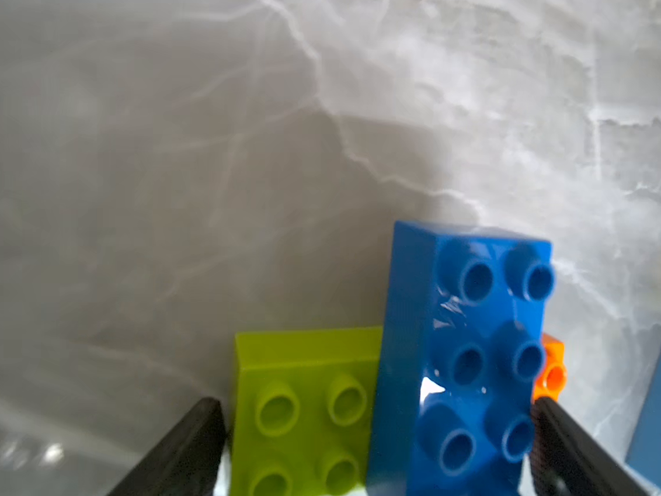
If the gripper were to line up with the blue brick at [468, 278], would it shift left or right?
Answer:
right
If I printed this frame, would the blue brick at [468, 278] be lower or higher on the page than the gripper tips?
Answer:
higher
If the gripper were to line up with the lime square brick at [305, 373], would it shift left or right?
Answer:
left
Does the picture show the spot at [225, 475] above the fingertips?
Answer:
no
